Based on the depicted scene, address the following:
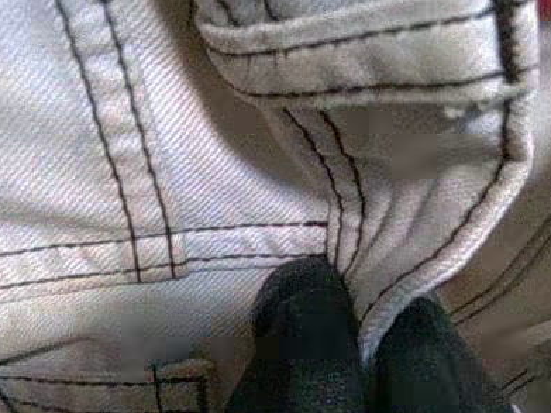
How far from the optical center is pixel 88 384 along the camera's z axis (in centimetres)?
10.0

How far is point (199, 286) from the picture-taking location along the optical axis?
9.7 cm

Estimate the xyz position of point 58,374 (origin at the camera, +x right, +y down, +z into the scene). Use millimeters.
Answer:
(-38, 30, 100)

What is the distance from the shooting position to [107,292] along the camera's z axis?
96 millimetres

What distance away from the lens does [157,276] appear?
0.319 feet

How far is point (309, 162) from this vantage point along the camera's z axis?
8.1 centimetres

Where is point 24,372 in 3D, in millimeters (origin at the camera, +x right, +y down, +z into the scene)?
(-44, 29, 100)

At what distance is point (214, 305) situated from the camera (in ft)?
0.323

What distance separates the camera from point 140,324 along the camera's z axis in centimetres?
9.8

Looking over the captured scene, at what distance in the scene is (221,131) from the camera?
90mm

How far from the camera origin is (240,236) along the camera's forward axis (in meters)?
0.095

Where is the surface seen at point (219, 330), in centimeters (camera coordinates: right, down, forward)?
(-1.0, 2.2, 9.9)
